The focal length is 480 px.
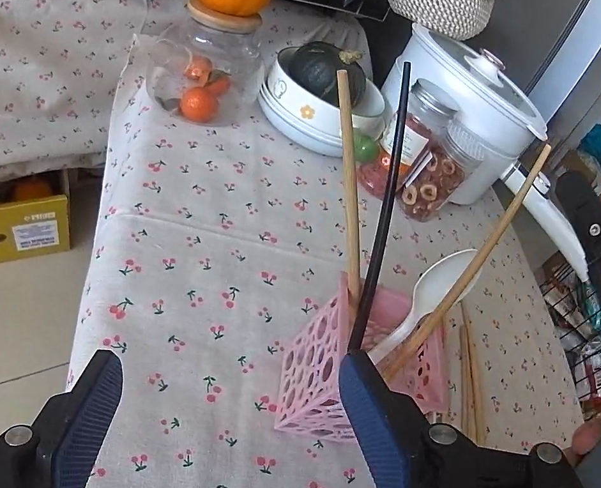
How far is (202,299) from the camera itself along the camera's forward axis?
296 mm

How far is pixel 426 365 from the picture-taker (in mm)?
233

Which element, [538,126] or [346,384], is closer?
[346,384]

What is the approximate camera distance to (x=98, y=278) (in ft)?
0.899

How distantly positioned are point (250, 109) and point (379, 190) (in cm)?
19.1

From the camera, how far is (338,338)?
0.211 metres

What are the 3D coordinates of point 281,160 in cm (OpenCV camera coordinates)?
(-2.0, -9.6, 44.4)

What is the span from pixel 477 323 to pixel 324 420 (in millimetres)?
274

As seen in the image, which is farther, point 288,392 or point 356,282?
point 288,392

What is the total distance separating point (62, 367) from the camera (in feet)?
1.569

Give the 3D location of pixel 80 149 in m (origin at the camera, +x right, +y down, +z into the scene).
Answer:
(-0.319, -0.144, 0.501)

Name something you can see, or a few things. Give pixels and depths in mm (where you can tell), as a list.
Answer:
- squash [322,93]: 438 mm
- white pot [475,106]: 421 mm
- white spoon [437,285]: 235 mm
- wooden chopstick [349,183]: 185 mm
- pink perforated holder [312,368]: 235 mm
- black chopstick [386,202]

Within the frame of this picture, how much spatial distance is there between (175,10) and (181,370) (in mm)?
467

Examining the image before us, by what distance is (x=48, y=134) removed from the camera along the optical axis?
45.9 cm

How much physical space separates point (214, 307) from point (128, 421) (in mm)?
111

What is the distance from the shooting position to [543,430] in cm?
36.7

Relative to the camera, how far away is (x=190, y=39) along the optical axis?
36.3 centimetres

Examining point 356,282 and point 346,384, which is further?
point 356,282
